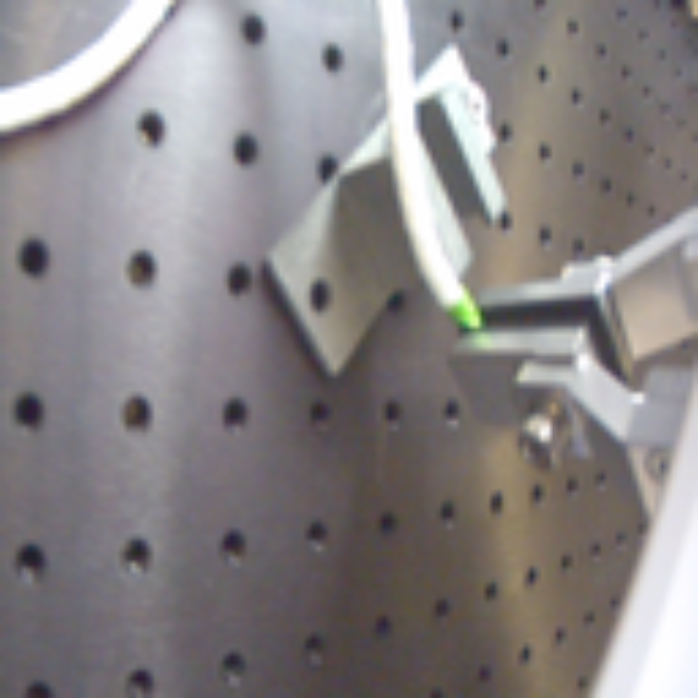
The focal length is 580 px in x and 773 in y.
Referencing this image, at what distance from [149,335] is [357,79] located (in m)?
0.078

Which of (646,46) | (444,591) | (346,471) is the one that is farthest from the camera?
(646,46)

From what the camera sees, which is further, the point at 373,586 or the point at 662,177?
the point at 662,177

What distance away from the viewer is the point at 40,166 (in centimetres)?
10.6

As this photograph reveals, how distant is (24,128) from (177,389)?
0.182ft

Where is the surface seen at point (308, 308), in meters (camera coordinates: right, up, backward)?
(-0.011, 0.008, -0.142)

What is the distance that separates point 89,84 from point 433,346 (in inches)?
4.36

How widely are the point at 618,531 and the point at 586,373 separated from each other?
18.5 centimetres

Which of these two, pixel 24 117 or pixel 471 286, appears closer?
pixel 24 117

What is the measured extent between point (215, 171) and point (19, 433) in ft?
0.207

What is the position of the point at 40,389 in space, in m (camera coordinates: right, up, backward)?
(-0.065, -0.006, -0.107)

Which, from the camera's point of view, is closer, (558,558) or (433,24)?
(433,24)

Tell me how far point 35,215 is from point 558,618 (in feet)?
0.714

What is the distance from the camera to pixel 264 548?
140 millimetres

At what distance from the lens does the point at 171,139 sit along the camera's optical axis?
12.3cm

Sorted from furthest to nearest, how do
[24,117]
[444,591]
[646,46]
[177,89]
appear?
[646,46] > [444,591] > [177,89] > [24,117]

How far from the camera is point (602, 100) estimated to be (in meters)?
0.234

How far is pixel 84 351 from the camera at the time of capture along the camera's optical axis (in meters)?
0.113

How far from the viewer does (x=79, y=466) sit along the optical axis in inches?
4.42

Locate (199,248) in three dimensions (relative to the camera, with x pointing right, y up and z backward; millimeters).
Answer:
(-36, 18, -128)

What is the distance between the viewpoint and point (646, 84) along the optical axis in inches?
10.36

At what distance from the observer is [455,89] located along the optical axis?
0.138m

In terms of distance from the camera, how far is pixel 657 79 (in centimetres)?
27.2
